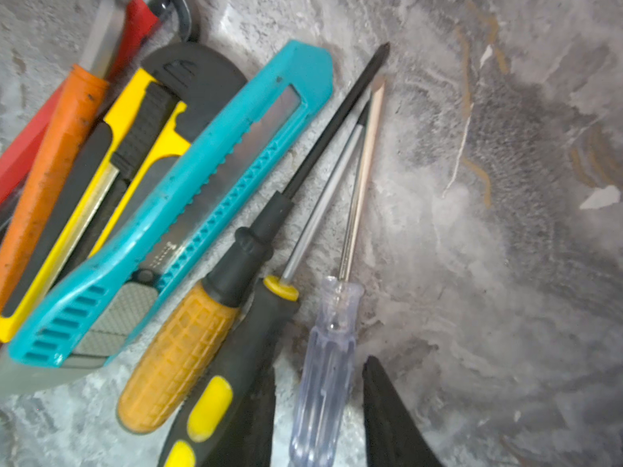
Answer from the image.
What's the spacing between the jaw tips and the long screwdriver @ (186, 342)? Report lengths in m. About 0.045 m.
